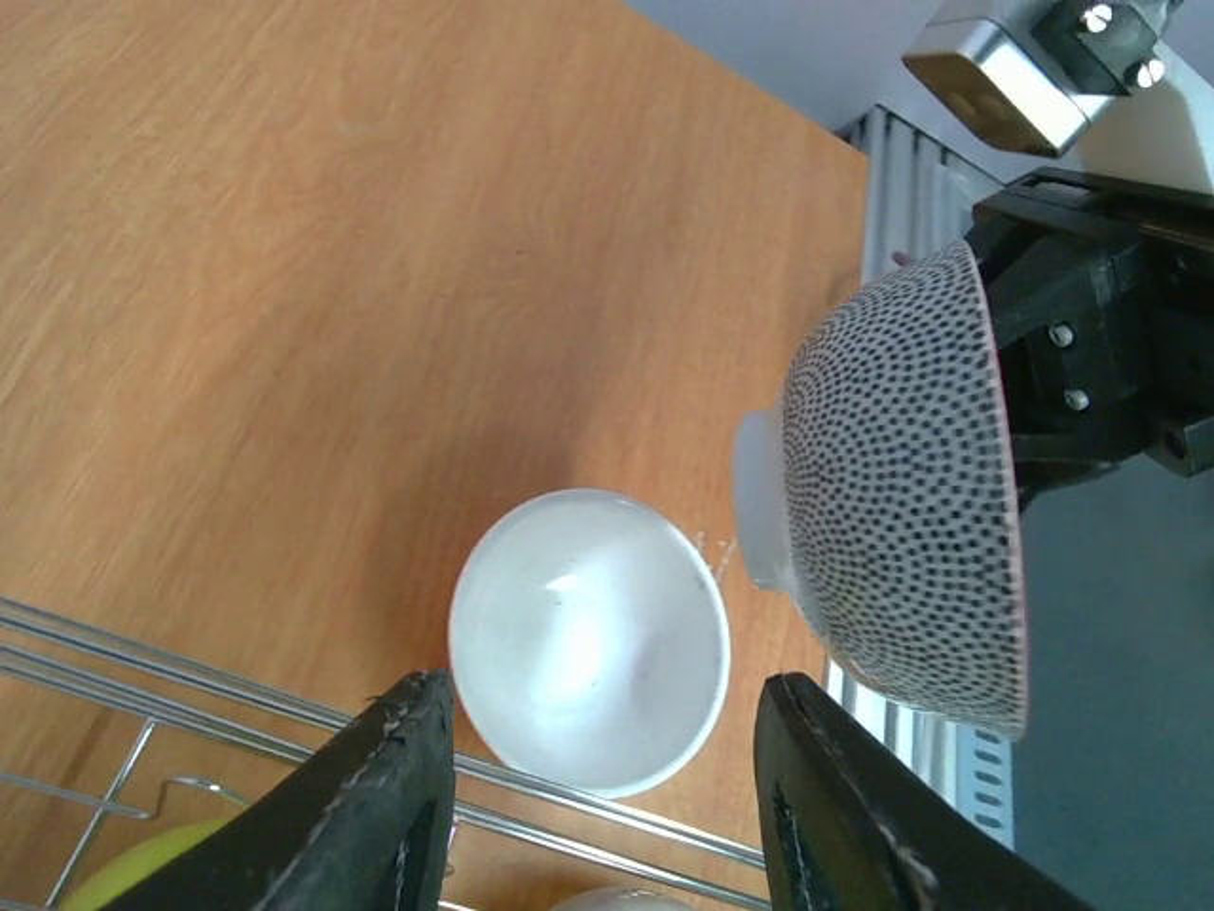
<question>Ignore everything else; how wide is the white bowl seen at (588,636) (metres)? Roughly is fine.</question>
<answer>The true width of the white bowl seen at (588,636) is 0.11 metres.</answer>
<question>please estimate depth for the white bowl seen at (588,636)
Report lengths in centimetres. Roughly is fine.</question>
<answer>The camera is separated from the white bowl seen at (588,636) by 33 centimetres.</answer>
